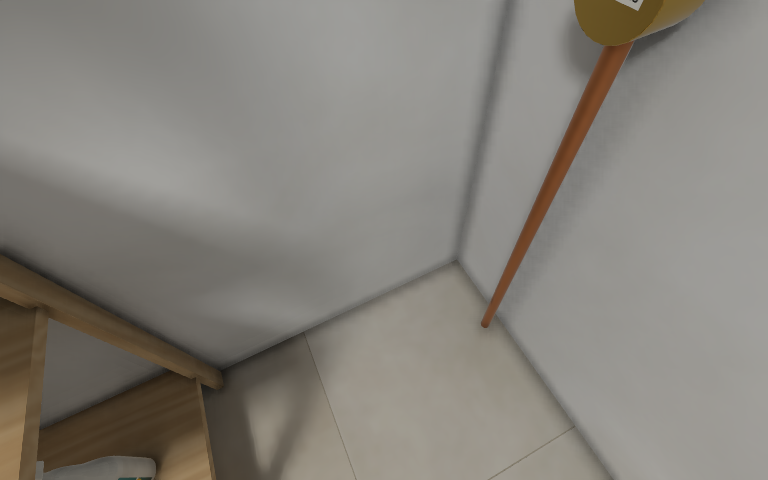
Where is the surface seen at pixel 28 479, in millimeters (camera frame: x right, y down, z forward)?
(-343, 231, 338)

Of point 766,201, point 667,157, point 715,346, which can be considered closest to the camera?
point 766,201

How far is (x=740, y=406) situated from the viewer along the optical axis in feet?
1.270

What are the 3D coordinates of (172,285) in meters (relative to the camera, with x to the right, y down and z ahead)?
(-0.345, 0.074, 0.572)

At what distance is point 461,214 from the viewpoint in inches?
32.21

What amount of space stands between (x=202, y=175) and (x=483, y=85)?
16.87 inches

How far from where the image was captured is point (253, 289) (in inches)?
26.70

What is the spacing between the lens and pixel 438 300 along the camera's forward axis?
3.064ft

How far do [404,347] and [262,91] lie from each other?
66.9 centimetres

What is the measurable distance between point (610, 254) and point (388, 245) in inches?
16.74

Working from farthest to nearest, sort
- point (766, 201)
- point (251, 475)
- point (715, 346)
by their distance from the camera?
point (251, 475) → point (715, 346) → point (766, 201)

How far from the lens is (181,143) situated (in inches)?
15.93

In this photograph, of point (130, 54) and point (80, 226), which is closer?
point (130, 54)

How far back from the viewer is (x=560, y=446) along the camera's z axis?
0.734 m

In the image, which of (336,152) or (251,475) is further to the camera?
(251,475)

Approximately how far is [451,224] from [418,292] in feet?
0.737

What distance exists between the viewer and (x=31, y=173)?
1.180 ft

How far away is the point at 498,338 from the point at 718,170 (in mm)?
632

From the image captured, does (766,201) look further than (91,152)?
No

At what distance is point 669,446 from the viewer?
20.26 inches

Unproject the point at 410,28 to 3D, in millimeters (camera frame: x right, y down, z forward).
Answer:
(32, -255, 423)

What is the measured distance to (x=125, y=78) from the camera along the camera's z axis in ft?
1.098

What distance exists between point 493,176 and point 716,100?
36.7 cm
